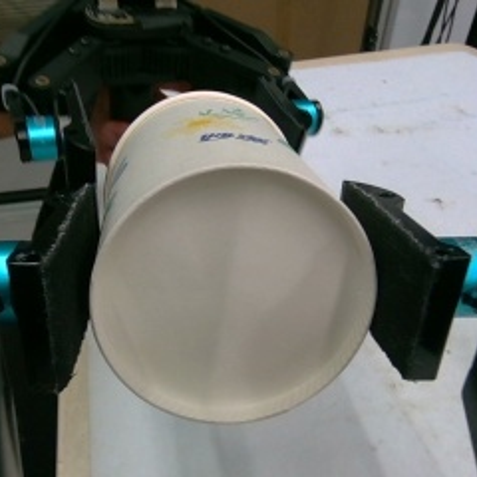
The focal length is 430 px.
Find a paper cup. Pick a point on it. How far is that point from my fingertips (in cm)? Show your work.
Where the fingertips would meet: at (218, 263), depth: about 11.2 cm
Paper cup: at (233, 279), depth: about 7.9 cm
Ahead = object depth - fingertip depth = 7.9 - 11.2 = -3.3 cm
Right of the fingertips: about 0.0 cm
Down from the fingertips: about 0.1 cm
Distance = sqrt(ahead^2 + right^2 + down^2) = sqrt((-3.3)^2 + 0.0^2 + 0.1^2) = 3.3 cm
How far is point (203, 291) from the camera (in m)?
0.080
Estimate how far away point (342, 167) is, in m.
0.362
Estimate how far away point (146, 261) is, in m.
0.077
